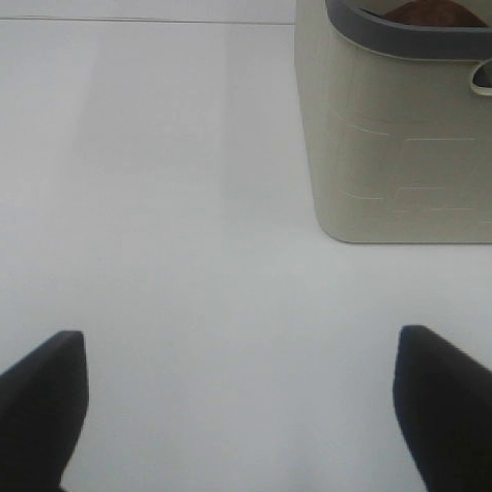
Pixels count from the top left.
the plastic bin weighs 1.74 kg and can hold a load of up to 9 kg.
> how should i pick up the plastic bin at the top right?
grip it firmly by the rim or handle hole and keep it level so nothing spills out.
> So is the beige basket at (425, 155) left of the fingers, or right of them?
right
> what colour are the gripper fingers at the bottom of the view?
black
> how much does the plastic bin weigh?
the plastic bin weighs 1.74 kg.
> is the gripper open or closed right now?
open
